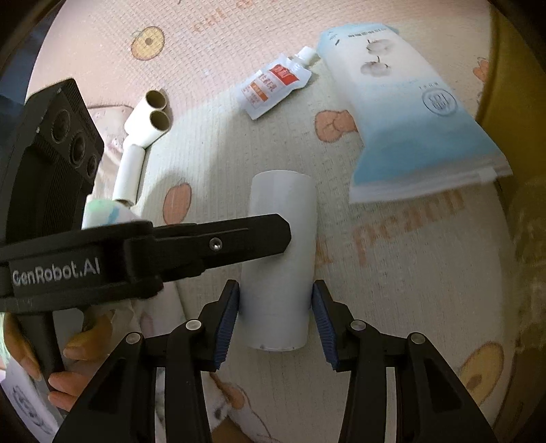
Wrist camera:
point [304, 403] depth (from camera) = 128mm.
point [256, 275] depth value = 114mm.
depth of point [273, 331] = 105mm.
lens-to-point [298, 298] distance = 111mm.
